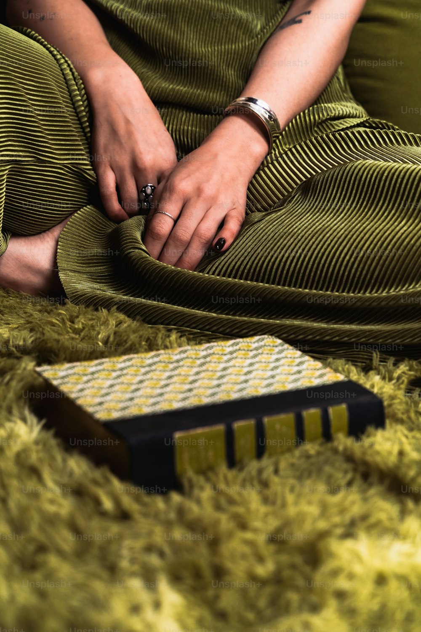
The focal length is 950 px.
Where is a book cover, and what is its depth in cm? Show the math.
Location: (201, 406)
Edges: (39, 414), (377, 399)
Span in the image = sqrt((377 - 39)^2 + (414 - 399)^2) = 338 px
Actual span ≈ 23.0 cm
Depth = focal length * actual span / span in the image = 950 * 23.0 / 338 = 64.6 cm
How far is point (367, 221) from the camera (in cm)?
84.2
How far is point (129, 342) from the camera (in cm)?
77.5
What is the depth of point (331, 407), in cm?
64.2
